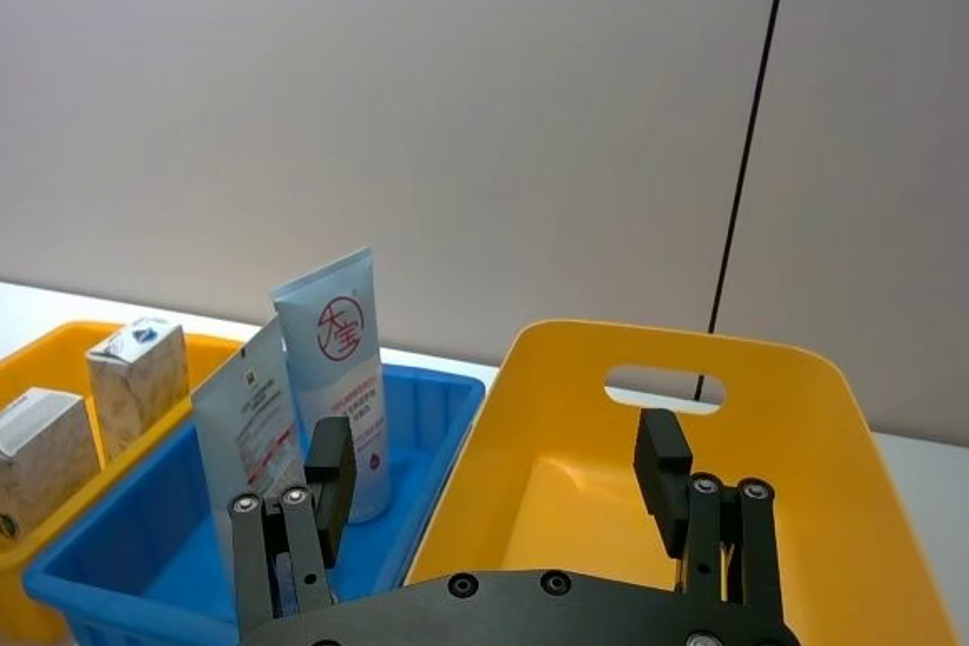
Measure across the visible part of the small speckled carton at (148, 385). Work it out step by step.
Physical size ≈ 6.2 cm
Edge pixels: (94, 394), (187, 379)
Size in the image = √((187 - 94)² + (394 - 379)²) = 94 px
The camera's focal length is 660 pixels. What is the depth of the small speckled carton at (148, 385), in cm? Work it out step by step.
Distance = focal length × physical size / size in the image = 660 × 6.2 / 94 = 43.5 cm
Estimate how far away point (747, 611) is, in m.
0.12
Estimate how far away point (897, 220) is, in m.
0.44
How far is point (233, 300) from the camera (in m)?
0.68
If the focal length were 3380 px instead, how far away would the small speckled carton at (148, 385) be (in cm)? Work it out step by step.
Distance = focal length × physical size / size in the image = 3380 × 6.2 / 94 = 222.9 cm
